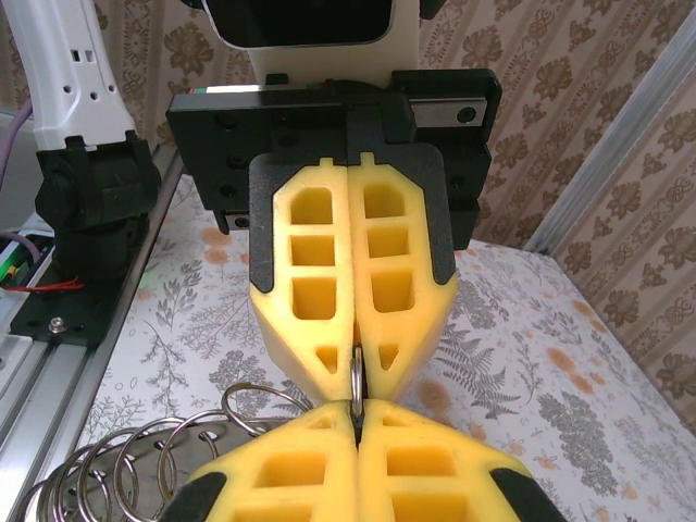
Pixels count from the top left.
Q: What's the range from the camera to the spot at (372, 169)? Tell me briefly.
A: Looks like 11.3 centimetres.
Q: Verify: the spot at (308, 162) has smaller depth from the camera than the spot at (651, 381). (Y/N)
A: Y.
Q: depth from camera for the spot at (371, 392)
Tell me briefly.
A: It's about 9.6 centimetres away.
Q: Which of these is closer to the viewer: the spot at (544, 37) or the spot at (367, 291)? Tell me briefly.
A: The spot at (367, 291) is nearer.
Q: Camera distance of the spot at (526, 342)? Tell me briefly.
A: The depth is 59.3 centimetres.
